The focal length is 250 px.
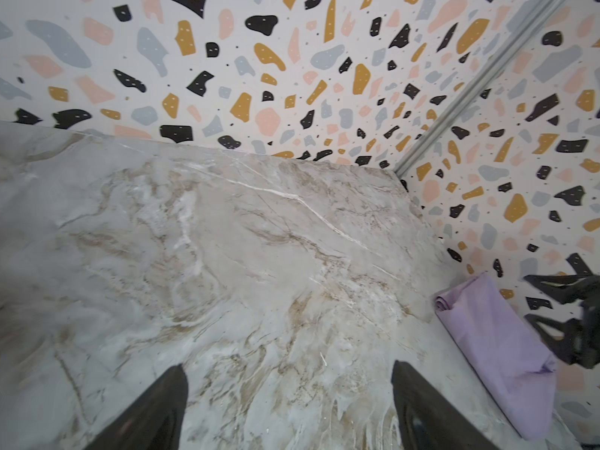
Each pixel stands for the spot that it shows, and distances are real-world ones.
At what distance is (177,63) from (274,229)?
28.0cm

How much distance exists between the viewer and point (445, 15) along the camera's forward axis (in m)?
0.503

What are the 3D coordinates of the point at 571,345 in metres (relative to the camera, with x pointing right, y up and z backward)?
(0.387, -0.161, -0.368)

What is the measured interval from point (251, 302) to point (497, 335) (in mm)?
543

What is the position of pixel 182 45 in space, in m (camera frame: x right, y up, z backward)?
(-0.171, 0.243, -0.371)

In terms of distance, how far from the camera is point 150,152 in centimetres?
41.4

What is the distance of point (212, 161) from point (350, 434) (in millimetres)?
449

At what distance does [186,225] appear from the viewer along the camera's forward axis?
0.367 m

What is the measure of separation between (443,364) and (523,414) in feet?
0.552

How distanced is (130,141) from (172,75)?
119 mm

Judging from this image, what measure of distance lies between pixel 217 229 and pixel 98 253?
15.0cm

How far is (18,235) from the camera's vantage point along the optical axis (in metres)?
0.265

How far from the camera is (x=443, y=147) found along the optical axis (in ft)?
2.459

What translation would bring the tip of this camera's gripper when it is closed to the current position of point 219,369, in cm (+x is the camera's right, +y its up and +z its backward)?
(-8.8, -10.1, -18.8)

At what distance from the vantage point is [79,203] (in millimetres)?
314

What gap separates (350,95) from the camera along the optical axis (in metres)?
0.560

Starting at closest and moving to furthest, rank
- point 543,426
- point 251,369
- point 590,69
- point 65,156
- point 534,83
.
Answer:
point 251,369
point 65,156
point 543,426
point 590,69
point 534,83

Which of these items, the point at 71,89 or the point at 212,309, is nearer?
the point at 212,309

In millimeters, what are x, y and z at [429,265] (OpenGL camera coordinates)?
(302, -91, -599)

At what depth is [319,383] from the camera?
0.323 meters

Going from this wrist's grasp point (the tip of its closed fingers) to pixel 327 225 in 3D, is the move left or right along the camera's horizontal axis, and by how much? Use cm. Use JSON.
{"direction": "right", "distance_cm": 5.9}

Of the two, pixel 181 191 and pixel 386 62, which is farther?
pixel 386 62

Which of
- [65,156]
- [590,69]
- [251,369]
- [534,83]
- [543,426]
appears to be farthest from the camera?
[534,83]

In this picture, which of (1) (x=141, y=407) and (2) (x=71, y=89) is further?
(2) (x=71, y=89)

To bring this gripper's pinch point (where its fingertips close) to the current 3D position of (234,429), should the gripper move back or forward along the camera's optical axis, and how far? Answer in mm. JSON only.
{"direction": "forward", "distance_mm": 163}

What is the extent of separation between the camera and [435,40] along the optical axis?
537 millimetres

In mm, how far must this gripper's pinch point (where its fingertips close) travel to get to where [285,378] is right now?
250
